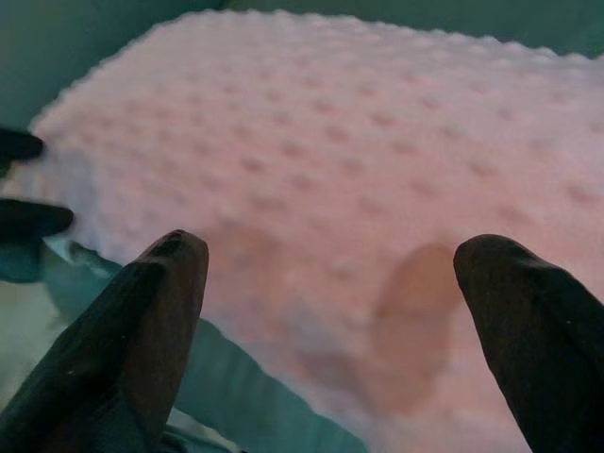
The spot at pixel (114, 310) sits 6.5 centimeters from the camera.
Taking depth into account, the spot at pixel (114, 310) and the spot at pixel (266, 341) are 7.8 centimeters apart.
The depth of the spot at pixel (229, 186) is 14.9 centimeters.
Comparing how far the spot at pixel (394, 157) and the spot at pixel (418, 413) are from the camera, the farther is the spot at pixel (394, 157).
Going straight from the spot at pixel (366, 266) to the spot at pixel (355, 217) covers 1.8 centimeters.
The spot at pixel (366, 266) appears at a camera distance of 12.6 centimeters.
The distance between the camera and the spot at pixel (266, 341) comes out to 13.5 centimeters.
